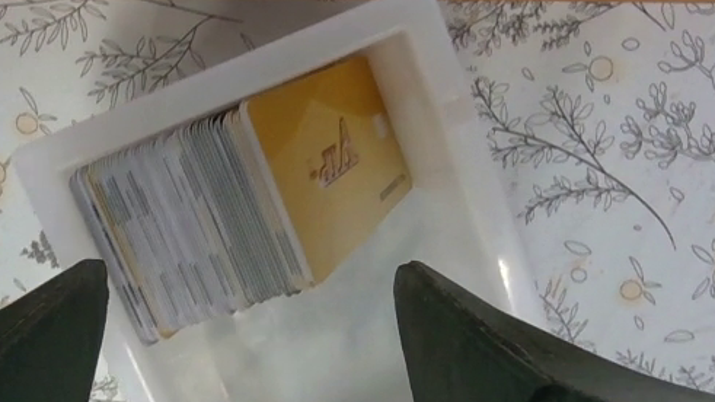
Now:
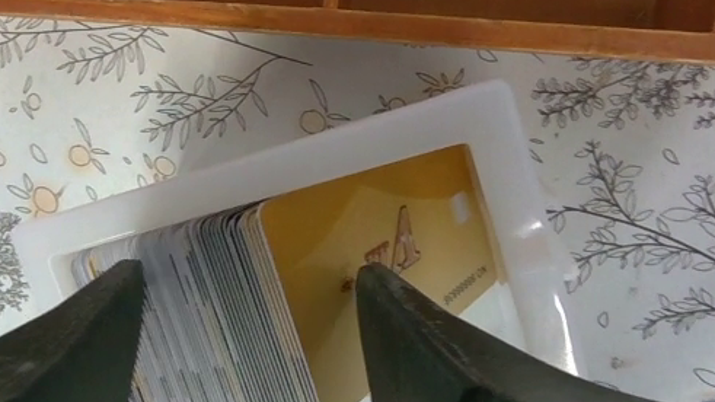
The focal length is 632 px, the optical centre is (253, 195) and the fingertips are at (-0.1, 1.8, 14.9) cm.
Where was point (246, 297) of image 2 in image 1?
[236, 188]
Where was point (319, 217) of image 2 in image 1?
[291, 115]
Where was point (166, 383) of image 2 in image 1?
[166, 279]
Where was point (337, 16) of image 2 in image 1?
out of view
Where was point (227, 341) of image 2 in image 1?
[220, 229]
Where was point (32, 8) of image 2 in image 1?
out of view
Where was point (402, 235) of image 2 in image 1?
[344, 141]
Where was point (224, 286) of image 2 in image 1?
[215, 180]
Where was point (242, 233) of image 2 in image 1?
[228, 131]
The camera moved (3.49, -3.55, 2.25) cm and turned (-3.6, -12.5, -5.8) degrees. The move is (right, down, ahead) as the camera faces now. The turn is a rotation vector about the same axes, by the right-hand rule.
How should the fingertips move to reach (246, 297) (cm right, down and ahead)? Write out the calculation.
Same point in image 1: (236, 188)
Lens distortion: small
Corrected for the turn = (236, 188) rotated by (3.6, 12.5, 5.8) degrees = (378, 153)
Disparity in y = 153 - 297 = -144 px
Pixels from centre = 153 - 195 = -42 px
Depth = (focal length × move down - pixels from centre × move ahead) / disparity = (632 × (-3.55) - (-42) × 2.25) / (-144) = (-2243.6 - (-94.5)) / (-144) = -2149.1 / (-144) = 14.9 cm
Right of the camera = (x - centre x) × depth / focal length = (246 - 253) × 14.9 / 632 = -0.2 cm
Down from the camera = (y - centre y) × depth / focal length = (297 - 195) × 14.9 / 632 = 2.4 cm
Offset = (right, down, depth) - fingertips = (-0.2, 2.4, 14.9) - (-0.1, 1.8, 14.9) = (-0.1, 0.6, 0.0) cm
If I closed now, would that point be between the fingertips? yes
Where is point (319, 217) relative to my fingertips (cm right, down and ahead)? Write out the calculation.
Same point in image 1: (291, 115)
Lens distortion: small
Corrected for the turn = (291, 115) rotated by (3.6, 12.5, 5.8) degrees = (445, 82)
Disparity in y = 82 - 217 = -135 px
Pixels from centre = 82 - 195 = -113 px
Depth = (focal length × move down - pixels from centre × move ahead) / disparity = (632 × (-3.55) - (-113) × 2.25) / (-135) = (-2243.6 - (-254.25)) / (-135) = -1989.35 / (-135) = 14.7 cm
Right of the camera = (x - centre x) × depth / focal length = (319 - 253) × 14.7 / 632 = 1.5 cm
Down from the camera = (y - centre y) × depth / focal length = (217 - 195) × 14.7 / 632 = 0.5 cm
Offset = (right, down, depth) - fingertips = (1.5, 0.5, 14.7) - (-0.1, 1.8, 14.9) = (1.6, -1.3, -0.2) cm
If I closed now, would that point be between the fingertips? maybe
